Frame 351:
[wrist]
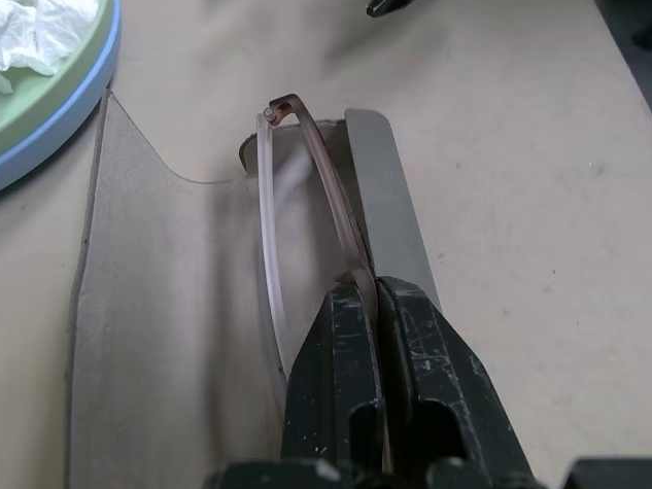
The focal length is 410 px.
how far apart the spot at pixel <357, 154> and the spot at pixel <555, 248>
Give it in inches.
3.3 inches
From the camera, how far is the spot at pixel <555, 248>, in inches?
5.9 inches
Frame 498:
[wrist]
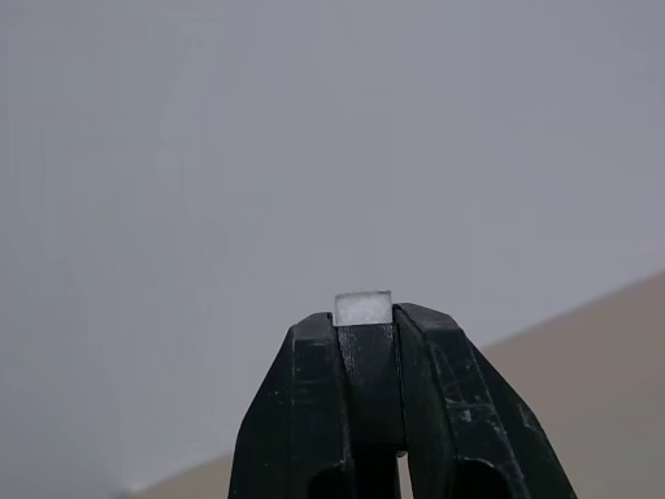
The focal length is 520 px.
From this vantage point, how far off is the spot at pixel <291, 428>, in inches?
2.5 inches
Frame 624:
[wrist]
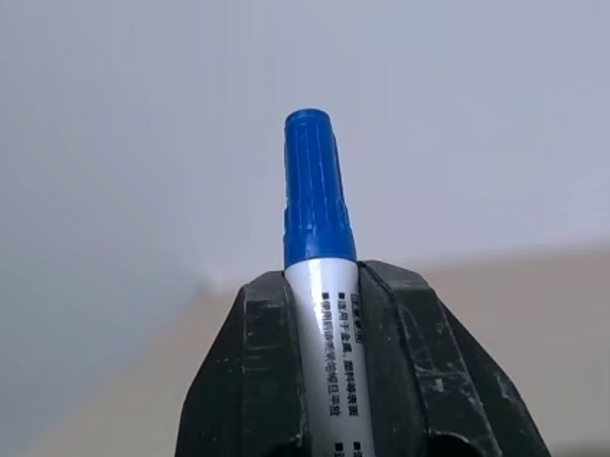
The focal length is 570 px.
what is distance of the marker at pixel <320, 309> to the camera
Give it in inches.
3.5 inches
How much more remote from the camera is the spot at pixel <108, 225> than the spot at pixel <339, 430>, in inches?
29.3 inches
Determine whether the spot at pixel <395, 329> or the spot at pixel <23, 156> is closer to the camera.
the spot at pixel <395, 329>
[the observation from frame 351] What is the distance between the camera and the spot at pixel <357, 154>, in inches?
5.1 inches
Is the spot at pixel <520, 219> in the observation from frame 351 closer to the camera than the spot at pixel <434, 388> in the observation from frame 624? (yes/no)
no
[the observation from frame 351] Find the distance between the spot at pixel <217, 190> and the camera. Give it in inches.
6.5 inches
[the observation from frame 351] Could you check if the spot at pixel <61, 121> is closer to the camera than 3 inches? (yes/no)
no
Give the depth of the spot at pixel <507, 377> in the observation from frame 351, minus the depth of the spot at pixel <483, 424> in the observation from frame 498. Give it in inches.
2.7 inches
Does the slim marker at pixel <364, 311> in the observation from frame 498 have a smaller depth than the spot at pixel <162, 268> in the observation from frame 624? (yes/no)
yes
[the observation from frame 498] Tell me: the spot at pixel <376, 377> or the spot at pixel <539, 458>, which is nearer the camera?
the spot at pixel <539, 458>
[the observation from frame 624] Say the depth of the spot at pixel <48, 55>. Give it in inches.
29.8 inches
